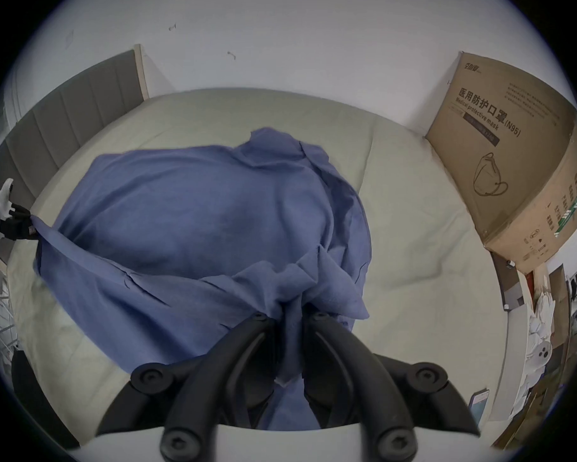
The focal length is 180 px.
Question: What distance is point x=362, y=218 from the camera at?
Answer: Roughly 0.218 meters.

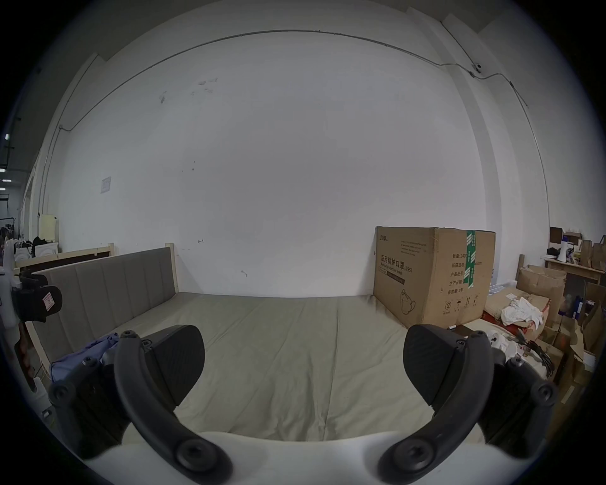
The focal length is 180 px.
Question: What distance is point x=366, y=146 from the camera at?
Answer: Roughly 1.138 meters.

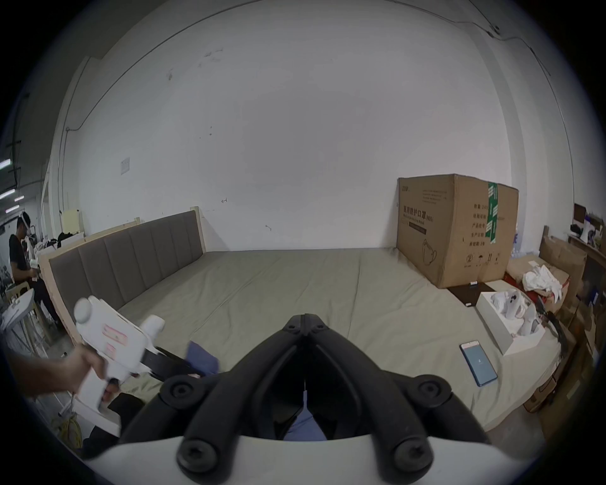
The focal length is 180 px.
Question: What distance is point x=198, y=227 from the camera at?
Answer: Roughly 1.275 meters.

